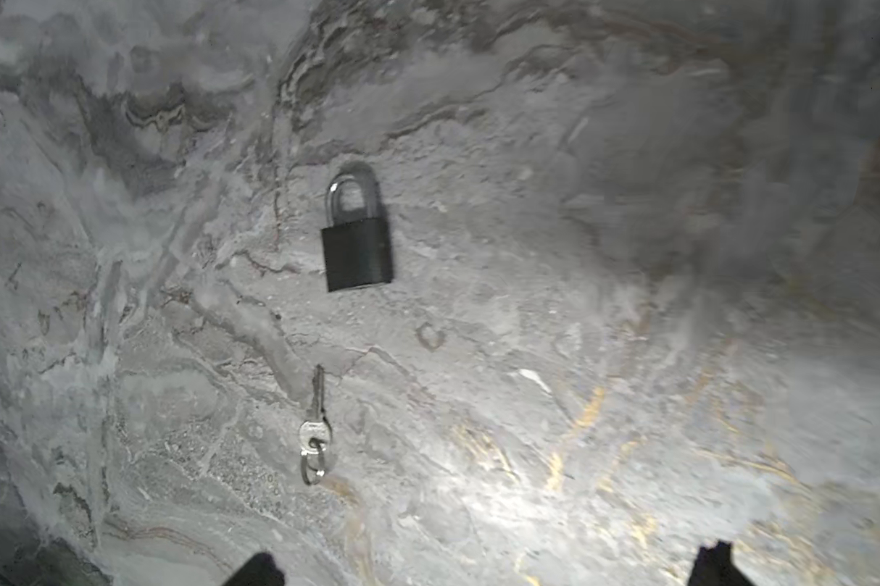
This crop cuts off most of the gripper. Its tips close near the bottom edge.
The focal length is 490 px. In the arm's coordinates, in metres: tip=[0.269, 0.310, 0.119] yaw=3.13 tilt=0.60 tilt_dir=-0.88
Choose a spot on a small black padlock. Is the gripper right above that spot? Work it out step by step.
Small black padlock: at (354, 248)
Where the gripper would land: (591, 433)
Offset right in the image ≈ -0.104 m
Offset up in the image ≈ 0.071 m
Image right, in the arm's axes = (cos(yaw), sin(yaw)) = (cos(3.13), sin(3.13)) = (-1.000, 0.012)
Image up, in the arm's axes = (-sin(yaw), cos(yaw)) = (-0.012, -1.000)
Move = offset right * image right + offset up * image up = -0.104 * (-1.000, 0.012) + 0.071 * (-0.012, -1.000) = (0.103, -0.072) m
Goal = tip + move = (0.269, 0.310) + (0.103, -0.072) = (0.372, 0.238) m
Length of the move = sqrt(0.103^2 + (-0.072)^2) = 0.126 m
Lined up (within 0.02 m)? 0.126 >= 0.02, so no
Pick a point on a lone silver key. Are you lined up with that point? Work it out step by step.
Lone silver key: at (317, 425)
Where the gripper would land: (591, 433)
Offset right in the image ≈ -0.135 m
Offset up in the image ≈ -0.010 m
Image right, in the arm's axes = (cos(yaw), sin(yaw)) = (cos(3.13), sin(3.13)) = (-1.000, 0.012)
Image up, in the arm's axes = (-sin(yaw), cos(yaw)) = (-0.012, -1.000)
Move = offset right * image right + offset up * image up = -0.135 * (-1.000, 0.012) + (-0.010) * (-0.012, -1.000) = (0.135, 0.008) m
Goal = tip + move = (0.269, 0.310) + (0.135, 0.008) = (0.404, 0.318) m
Length of the move = sqrt(0.135^2 + 0.008^2) = 0.135 m
Lined up (within 0.02 m)? 0.135 >= 0.02, so no
